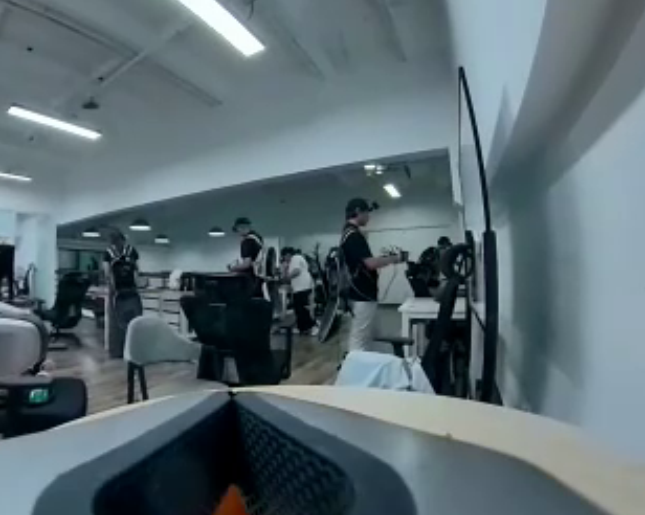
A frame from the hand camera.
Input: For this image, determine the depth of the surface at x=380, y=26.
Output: around 2.58 meters
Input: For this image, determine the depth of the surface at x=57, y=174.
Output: around 4.59 meters
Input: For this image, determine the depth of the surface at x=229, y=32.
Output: around 1.95 meters
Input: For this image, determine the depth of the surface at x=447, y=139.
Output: around 2.88 meters
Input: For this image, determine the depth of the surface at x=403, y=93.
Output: around 3.01 meters
